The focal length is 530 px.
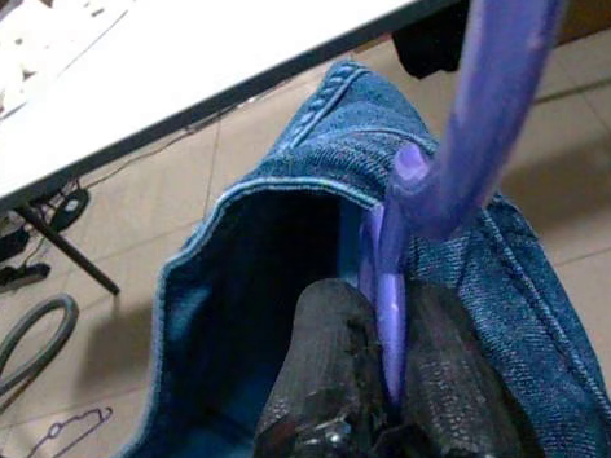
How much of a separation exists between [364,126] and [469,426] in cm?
9.6

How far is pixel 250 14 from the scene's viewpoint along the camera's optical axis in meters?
0.558

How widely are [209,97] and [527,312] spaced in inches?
16.10

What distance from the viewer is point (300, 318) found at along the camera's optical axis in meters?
0.075

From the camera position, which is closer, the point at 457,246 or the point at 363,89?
the point at 457,246

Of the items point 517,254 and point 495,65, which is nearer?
point 495,65

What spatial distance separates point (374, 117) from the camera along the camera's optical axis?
0.152 meters

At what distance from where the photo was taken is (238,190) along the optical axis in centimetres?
10.6

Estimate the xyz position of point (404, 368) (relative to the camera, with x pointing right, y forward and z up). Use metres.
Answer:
(0.013, 0.067, -0.018)

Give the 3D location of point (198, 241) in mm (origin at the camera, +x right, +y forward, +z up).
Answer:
(-22, 112, -3)

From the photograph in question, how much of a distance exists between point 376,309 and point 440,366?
1.4cm

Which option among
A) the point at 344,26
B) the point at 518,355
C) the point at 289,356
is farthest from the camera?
the point at 344,26

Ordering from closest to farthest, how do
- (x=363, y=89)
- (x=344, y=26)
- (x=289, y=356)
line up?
(x=289, y=356) → (x=363, y=89) → (x=344, y=26)

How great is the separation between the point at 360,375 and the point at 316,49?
0.416m

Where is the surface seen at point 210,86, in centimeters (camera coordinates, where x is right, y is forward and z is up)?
(-8.5, 48.2, 12.8)

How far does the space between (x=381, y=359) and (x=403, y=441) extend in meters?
0.012

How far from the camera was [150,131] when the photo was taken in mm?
489

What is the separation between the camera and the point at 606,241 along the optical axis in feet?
3.208

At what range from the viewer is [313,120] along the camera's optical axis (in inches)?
6.00

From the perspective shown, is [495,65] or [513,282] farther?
[513,282]

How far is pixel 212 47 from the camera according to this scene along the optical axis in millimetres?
544

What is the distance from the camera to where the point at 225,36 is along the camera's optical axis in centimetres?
54.9

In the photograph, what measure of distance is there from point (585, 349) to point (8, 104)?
2.542ft
